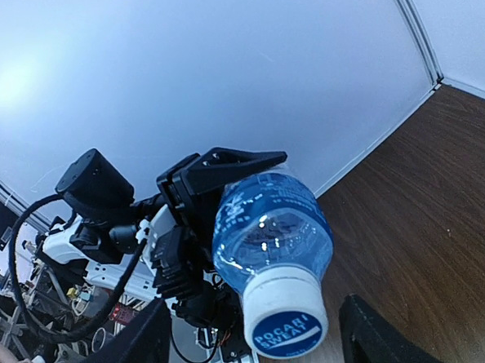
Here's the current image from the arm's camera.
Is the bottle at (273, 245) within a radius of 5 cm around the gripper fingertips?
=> yes
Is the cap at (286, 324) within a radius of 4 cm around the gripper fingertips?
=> yes
